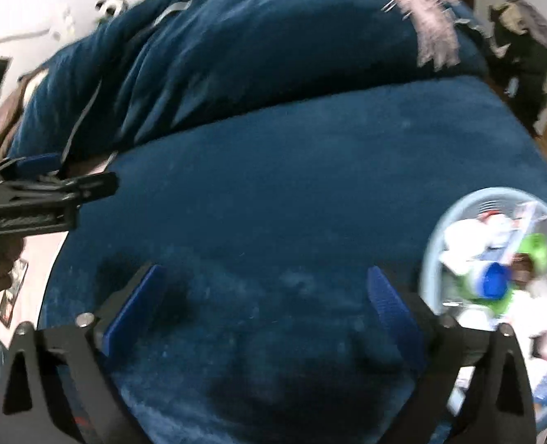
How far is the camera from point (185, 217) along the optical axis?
338mm

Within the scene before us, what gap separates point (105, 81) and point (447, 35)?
810 millimetres

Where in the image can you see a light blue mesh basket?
(436, 237)

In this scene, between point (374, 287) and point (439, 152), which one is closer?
point (374, 287)

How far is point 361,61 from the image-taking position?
433 millimetres

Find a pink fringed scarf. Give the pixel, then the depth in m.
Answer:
(422,20), 0.377 m

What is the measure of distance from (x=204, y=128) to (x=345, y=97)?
302 mm

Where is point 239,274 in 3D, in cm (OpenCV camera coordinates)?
(-3.7, 5.9, 27.7)

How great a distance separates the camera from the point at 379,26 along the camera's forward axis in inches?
15.27

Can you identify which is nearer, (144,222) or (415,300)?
(415,300)

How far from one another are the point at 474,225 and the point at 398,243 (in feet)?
0.325

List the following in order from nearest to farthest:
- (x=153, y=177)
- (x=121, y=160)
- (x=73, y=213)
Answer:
(x=73, y=213)
(x=153, y=177)
(x=121, y=160)

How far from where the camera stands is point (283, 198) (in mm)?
335

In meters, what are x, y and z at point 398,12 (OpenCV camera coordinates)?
(0.298, -0.469, 0.374)

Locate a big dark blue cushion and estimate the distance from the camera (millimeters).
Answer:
(245, 53), 391 millimeters

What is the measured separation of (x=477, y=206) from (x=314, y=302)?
197 millimetres

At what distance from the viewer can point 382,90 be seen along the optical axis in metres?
0.472

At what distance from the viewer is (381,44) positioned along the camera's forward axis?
410 millimetres

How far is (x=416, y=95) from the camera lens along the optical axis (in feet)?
1.473

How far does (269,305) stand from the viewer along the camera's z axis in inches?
9.96
